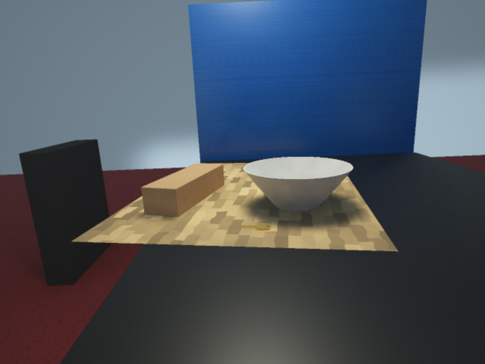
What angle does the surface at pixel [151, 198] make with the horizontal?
~90 deg
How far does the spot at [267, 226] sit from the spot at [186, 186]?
~7 inches
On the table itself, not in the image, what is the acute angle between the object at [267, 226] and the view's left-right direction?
~10 deg
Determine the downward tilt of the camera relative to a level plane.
~14 deg
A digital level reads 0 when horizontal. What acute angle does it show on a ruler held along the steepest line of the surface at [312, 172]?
~52 deg
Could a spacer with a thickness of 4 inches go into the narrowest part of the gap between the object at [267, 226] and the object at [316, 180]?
no
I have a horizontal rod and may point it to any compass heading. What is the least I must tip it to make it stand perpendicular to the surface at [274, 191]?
~38 deg
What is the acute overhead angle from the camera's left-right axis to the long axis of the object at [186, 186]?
~71 deg
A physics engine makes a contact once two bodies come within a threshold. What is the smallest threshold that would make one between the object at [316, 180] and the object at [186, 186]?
~4 inches
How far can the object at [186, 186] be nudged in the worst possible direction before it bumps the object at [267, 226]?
~5 inches
